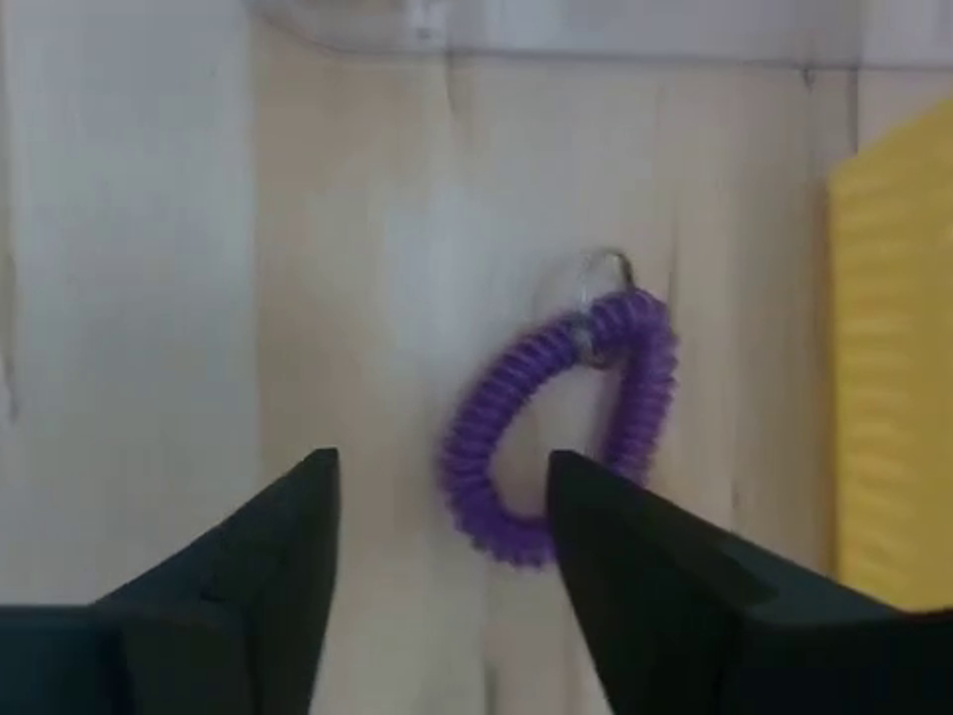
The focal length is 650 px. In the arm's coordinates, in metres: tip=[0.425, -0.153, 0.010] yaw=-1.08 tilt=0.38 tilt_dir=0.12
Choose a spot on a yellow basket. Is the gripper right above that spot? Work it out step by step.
Yellow basket: pixel (926, 187)
Spot straight below the gripper: (425, 455)
Offset right in the image ≈ 0.082 m
Offset up in the image ≈ 0.049 m
Image right, in the arm's axes = (cos(yaw), sin(yaw)) = (cos(-1.08), sin(-1.08)) = (0.471, -0.882)
Image up, in the arm's axes = (-sin(yaw), cos(yaw)) = (0.882, 0.471)
Move = offset right · image right + offset up · image up = 0.082 · (0.471, -0.882) + 0.049 · (0.882, 0.471) = (0.082, -0.049) m
Target = tip + move = (0.425, -0.153) + (0.082, -0.049) = (0.507, -0.202) m
Length of the move = √(0.082² + (-0.049)²) = 0.096 m
Lined up (within 0.02 m)? 0.096 ≥ 0.02, so no
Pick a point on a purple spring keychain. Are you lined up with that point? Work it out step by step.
Purple spring keychain: pixel (622, 328)
Spot straight below the gripper: (425, 455)
Offset right in the image ≈ 0.040 m
Offset up in the image ≈ 0.025 m
Image right, in the arm's axes = (cos(yaw), sin(yaw)) = (cos(-1.08), sin(-1.08)) = (0.471, -0.882)
Image up, in the arm's axes = (-sin(yaw), cos(yaw)) = (0.882, 0.471)
Move = offset right · image right + offset up · image up = 0.040 · (0.471, -0.882) + 0.025 · (0.882, 0.471) = (0.041, -0.024) m
Target = tip + move = (0.425, -0.153) + (0.041, -0.024) = (0.466, -0.177) m
Length of the move = √(0.041² + (-0.024)²) = 0.048 m
Lined up (within 0.02 m)? 0.048 ≥ 0.02, so no
